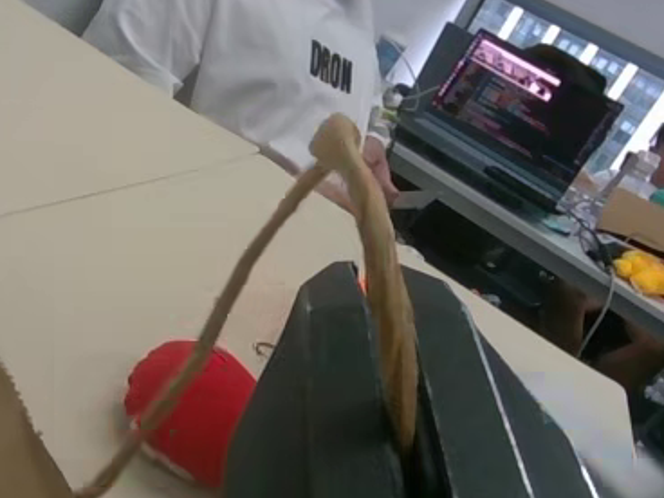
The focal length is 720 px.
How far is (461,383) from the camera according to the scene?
0.067 m

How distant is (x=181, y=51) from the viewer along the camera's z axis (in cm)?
101.7

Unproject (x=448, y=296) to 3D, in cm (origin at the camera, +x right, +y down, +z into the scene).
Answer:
(1.3, 0.5, 8.0)

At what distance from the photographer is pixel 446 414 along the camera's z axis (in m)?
0.064

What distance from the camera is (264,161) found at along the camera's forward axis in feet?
2.422

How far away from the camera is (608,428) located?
62.3cm

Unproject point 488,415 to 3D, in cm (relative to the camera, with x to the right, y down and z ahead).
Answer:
(1.4, 1.5, 6.5)

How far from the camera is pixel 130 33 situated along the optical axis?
0.978 m

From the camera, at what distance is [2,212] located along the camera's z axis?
0.413 meters

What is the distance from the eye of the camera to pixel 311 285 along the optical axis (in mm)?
80

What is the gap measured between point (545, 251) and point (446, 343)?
47.18 inches

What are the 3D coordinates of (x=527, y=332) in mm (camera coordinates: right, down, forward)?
(192, 83, 721)

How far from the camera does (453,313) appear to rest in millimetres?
77
